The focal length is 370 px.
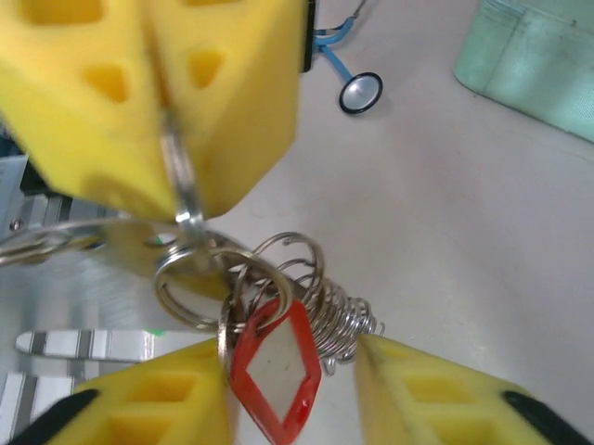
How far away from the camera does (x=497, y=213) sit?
0.955 feet

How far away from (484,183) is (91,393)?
0.32 metres

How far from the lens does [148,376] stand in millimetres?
69

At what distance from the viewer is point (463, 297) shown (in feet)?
0.82

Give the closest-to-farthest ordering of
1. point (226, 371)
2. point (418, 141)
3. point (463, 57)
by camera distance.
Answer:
point (226, 371)
point (418, 141)
point (463, 57)

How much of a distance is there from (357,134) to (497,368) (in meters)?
0.22

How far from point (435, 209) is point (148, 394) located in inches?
10.63

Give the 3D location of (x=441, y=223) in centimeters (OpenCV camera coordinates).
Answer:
(11.5, 0.1, 28.5)

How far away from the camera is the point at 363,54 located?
422 mm

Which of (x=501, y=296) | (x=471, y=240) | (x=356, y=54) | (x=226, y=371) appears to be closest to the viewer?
(x=226, y=371)

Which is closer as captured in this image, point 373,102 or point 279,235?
point 279,235

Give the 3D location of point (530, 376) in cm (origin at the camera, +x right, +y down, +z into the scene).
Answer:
(14.4, 9.4, 22.0)

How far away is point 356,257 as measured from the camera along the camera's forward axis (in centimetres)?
26.8

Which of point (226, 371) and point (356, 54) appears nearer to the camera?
point (226, 371)

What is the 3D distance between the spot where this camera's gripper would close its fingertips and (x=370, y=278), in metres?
0.17

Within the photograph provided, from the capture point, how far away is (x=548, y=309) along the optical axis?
0.804 ft

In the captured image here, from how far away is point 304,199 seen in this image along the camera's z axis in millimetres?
299

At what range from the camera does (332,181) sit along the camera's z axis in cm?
31.1

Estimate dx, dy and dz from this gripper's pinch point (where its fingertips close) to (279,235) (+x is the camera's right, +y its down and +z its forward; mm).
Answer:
(-13, -24, 179)

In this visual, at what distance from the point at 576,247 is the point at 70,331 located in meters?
0.37

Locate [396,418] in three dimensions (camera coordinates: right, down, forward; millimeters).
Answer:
(16, 31, 57)

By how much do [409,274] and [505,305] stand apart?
0.07 meters

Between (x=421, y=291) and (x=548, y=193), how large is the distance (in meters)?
0.15

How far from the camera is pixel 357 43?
17.14 inches

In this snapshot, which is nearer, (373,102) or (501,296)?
(501,296)

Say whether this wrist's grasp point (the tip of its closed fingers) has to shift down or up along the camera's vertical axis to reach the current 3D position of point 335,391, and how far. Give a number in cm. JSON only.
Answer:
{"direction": "down", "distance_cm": 6.7}

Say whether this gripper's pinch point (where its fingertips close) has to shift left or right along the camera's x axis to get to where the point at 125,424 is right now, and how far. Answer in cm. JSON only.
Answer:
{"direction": "left", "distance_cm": 2.9}
